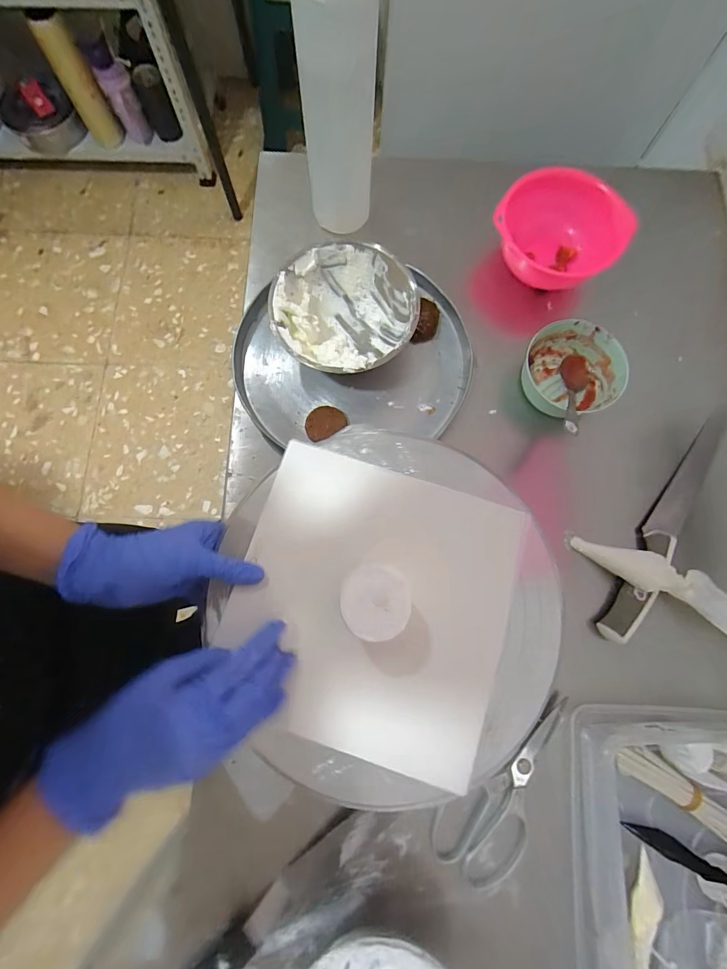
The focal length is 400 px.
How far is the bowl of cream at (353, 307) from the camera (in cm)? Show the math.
Opposite edges: (268, 307), (420, 307)
Actual size across the view ≈ 18.6 cm
Size in pixels = 420 - 268 = 152 px
Distance from the camera = focal length · actual size / size in pixels = 400 · 18.6 / 152 = 48.9 cm
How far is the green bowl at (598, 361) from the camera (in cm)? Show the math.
Opposite edges: (520, 370), (629, 370)
Actual size across the view ≈ 13.5 cm
Size in pixels = 629 - 520 = 109 px
Distance from the camera = focal length · actual size / size in pixels = 400 · 13.5 / 109 = 49.5 cm
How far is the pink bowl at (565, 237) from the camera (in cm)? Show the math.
Opposite edges: (493, 225), (638, 225)
Actual size across the view ≈ 18.5 cm
Size in pixels = 638 - 493 = 145 px
Distance from the camera = focal length · actual size / size in pixels = 400 · 18.5 / 145 = 51.0 cm
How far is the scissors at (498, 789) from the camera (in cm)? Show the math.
Opposite edges: (429, 837), (566, 702)
Actual size across the view ≈ 19.5 cm
Size in pixels = √((566 - 429)² + (837 - 702)²) = 192 px
Distance from the camera = focal length · actual size / size in pixels = 400 · 19.5 / 192 = 40.6 cm
